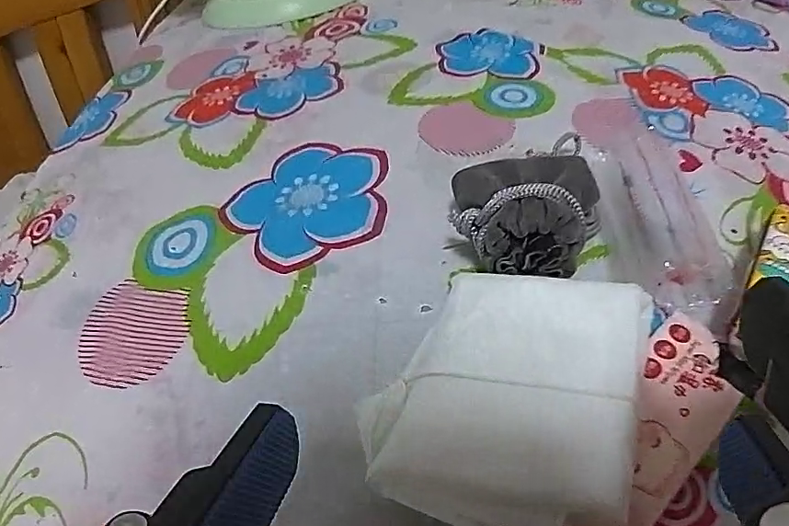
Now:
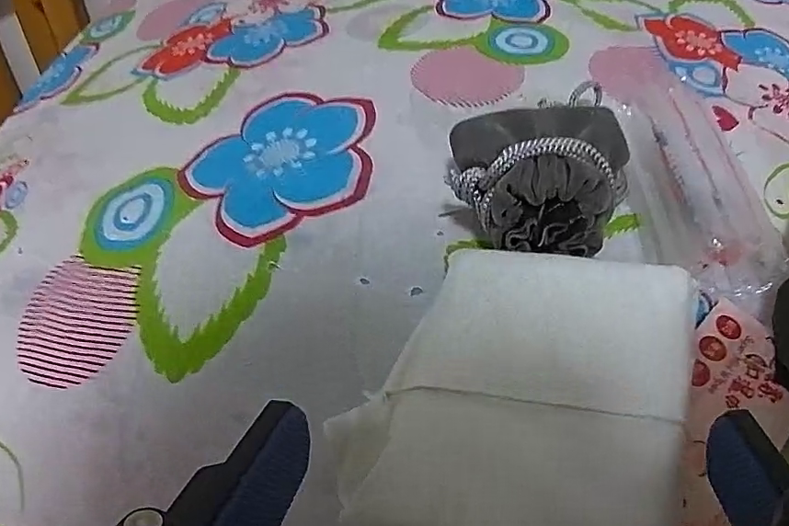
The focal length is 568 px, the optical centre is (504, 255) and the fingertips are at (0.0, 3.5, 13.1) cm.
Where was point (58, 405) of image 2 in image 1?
[119, 402]
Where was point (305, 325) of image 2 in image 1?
[335, 335]
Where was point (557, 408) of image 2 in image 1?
[535, 391]
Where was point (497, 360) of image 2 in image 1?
[487, 356]
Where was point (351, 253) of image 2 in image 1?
[371, 278]
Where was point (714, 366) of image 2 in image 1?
[666, 363]
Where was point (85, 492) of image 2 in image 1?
[146, 472]
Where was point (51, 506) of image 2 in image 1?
[113, 484]
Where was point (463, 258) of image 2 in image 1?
[462, 280]
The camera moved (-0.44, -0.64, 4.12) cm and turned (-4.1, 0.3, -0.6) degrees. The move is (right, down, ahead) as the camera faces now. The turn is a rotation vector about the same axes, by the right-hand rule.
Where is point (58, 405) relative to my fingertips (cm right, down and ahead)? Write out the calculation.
Same point in image 1: (119, 402)
Lens distortion: too large to triangulate
Estimated depth: about 13.6 cm
Right of the camera: about -14.4 cm
Down from the camera: about 4.8 cm
From the fingertips = (right, down, depth) - fingertips = (-14.4, 4.8, 13.6) - (0.0, 3.5, 13.1) = (-14.4, 1.3, 0.5) cm
Would closing now pinch that exact spot? no
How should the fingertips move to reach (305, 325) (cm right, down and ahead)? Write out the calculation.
Same point in image 1: (335, 335)
Lens distortion: small
Without the rotation = (335, 335) rotated by (4.1, -0.3, 0.6) degrees = (332, 292)
Parallax in y = 292 - 325 = -33 px
Pixels from centre = 292 - 255 = 37 px
Depth = (focal length * move down - pixels from centre * move ahead) / parallax = (568 * (-0.64) - 37 * 4.12) / (-33) = (-363.52 - 152.44) / (-33) = -515.96 / (-33) = 15.6 cm
Right of the camera: about -5.7 cm
Down from the camera: about 2.0 cm
From the fingertips = (right, down, depth) - fingertips = (-5.7, 2.0, 15.6) - (0.0, 3.5, 13.1) = (-5.7, -1.5, 2.5) cm
Would closing now pinch that exact spot? no
